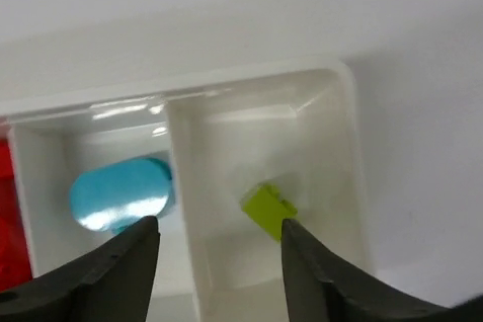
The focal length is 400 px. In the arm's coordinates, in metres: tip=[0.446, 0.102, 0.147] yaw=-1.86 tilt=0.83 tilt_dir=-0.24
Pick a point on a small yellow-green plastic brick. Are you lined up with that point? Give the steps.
Small yellow-green plastic brick: pixel (263, 205)
Going straight down, the gripper lands at: (236, 196)
Gap right in the image ≈ 0.018 m
Gap up in the image ≈ -0.002 m
Image right, in the arm's axes = (cos(yaw), sin(yaw)) = (cos(-1.86), sin(-1.86)) = (-0.285, -0.958)
Image up, in the arm's axes = (-sin(yaw), cos(yaw)) = (0.958, -0.285)
Move = gap right × image right + gap up × image up = 0.018 × (-0.285, -0.958) + (-0.002) × (0.958, -0.285) = (-0.007, -0.017) m
Target = tip + move = (0.446, 0.102) + (-0.007, -0.017) = (0.439, 0.085) m
Length of the move = √((-0.007)² + (-0.017)²) = 0.018 m
Lined up (within 0.02 m)? 0.018 < 0.02, so yes
